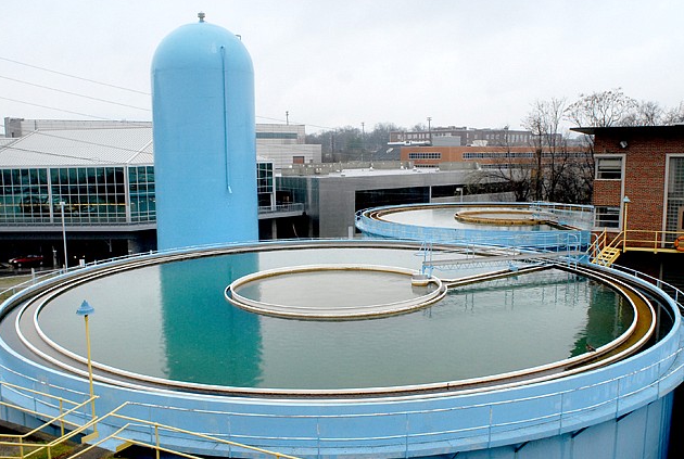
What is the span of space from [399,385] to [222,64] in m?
18.2

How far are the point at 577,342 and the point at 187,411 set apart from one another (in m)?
8.36

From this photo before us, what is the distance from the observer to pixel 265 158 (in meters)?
49.8

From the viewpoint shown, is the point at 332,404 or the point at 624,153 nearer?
the point at 332,404

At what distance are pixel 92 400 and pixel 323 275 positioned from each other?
38.4 feet

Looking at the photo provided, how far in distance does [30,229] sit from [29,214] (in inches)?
48.6

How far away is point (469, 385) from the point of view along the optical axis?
1092 cm

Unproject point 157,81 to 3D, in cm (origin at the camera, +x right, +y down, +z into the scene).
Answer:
(-755, -605, 2551)

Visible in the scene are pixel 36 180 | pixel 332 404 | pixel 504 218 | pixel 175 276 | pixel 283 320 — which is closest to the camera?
pixel 332 404

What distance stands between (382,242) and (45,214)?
94.9 ft

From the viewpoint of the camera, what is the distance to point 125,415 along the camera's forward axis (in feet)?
33.8

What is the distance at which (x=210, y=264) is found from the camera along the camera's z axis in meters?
22.9

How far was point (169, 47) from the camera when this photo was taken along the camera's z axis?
25.3m

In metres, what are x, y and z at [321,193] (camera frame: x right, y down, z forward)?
(-1.50, -2.67, 46.34)

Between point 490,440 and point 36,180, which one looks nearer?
point 490,440

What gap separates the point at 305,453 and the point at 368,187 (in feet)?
128

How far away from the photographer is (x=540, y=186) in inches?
1989

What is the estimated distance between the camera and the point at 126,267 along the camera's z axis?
22.0 m

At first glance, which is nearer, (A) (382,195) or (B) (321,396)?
(B) (321,396)

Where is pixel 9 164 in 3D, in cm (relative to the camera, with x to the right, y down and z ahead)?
(-2399, -470, 4488)

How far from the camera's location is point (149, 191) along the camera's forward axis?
145ft

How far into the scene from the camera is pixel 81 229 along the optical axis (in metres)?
43.1

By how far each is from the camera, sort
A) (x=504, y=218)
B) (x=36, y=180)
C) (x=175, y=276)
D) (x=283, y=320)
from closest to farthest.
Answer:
(x=283, y=320) → (x=175, y=276) → (x=504, y=218) → (x=36, y=180)
